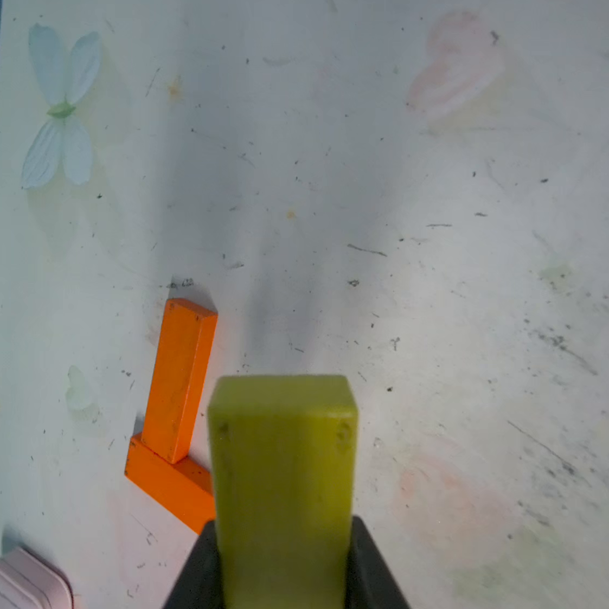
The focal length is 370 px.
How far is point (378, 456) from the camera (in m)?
0.177
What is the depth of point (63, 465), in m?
0.306
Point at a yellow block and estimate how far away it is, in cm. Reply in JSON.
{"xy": [283, 423], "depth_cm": 7.0}
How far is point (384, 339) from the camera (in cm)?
17.0
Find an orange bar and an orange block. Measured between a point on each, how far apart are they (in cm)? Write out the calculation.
Orange bar: at (190, 321), depth: about 20.6 cm
Orange block: at (179, 484), depth: about 22.3 cm
Offset in the image plane: about 9.3 cm
Depth offset = 22.3 - 20.6 = 1.7 cm
Total distance = sqrt(offset in the image plane^2 + depth offset^2) = sqrt(9.3^2 + 1.7^2) = 9.5 cm
